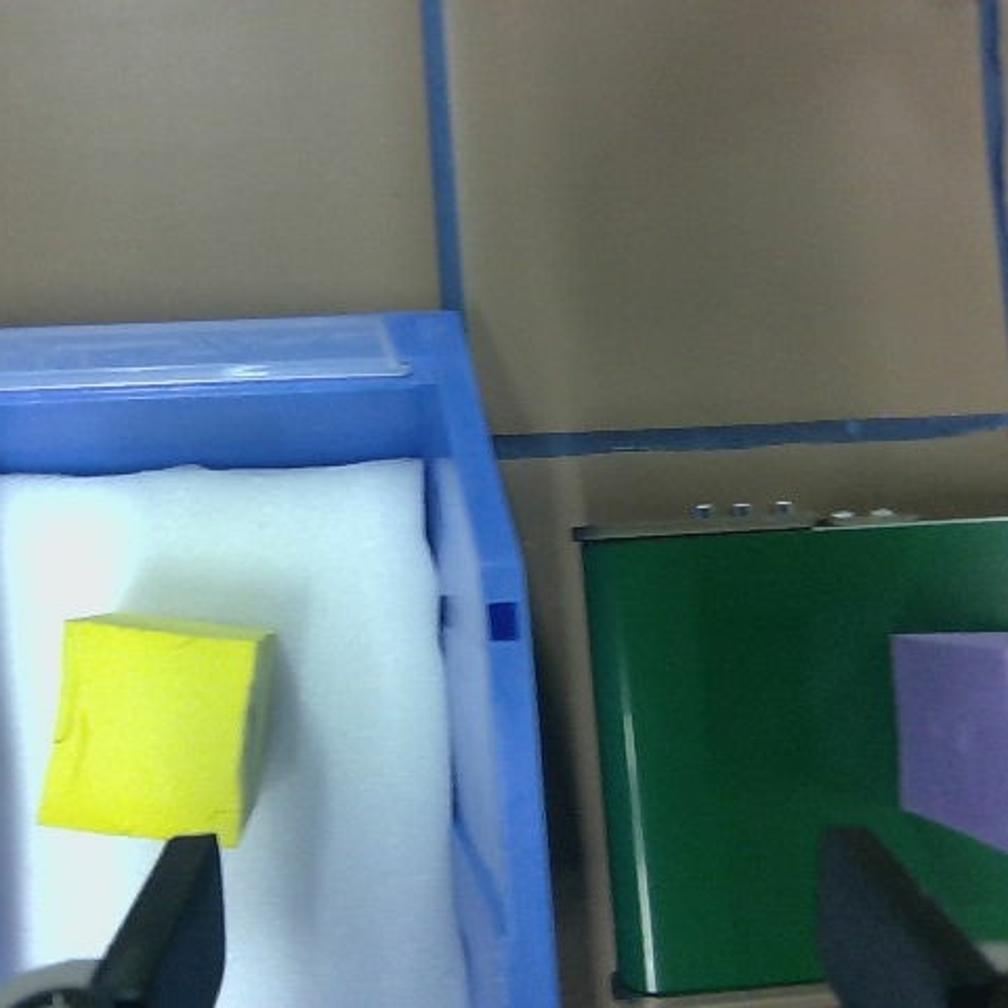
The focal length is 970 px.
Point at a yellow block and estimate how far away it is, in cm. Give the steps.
Location: (162, 715)
Endpoints: (144, 833), (171, 621)
Span in the image = √((171 - 144)² + (833 - 621)²) = 214 px
Actual span ≈ 6.2 cm
Depth = focal length × actual span / span in the image = 970 × 6.2 / 214 = 28.1 cm
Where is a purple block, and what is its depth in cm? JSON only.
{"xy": [998, 708], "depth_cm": 28.2}
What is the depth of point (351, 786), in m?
0.350
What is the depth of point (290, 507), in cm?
35.7
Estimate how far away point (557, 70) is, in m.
0.410
